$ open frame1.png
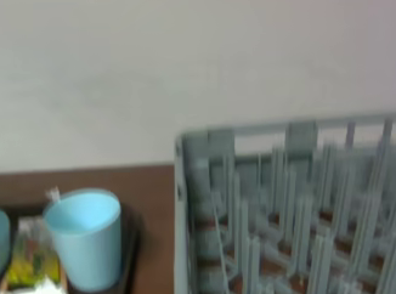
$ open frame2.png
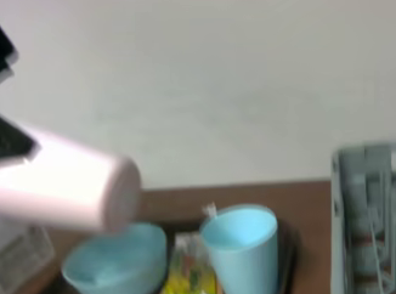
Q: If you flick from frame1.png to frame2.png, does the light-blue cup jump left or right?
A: right
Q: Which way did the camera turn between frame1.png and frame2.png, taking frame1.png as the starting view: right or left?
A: left
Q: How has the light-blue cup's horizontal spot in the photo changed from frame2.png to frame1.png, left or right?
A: left
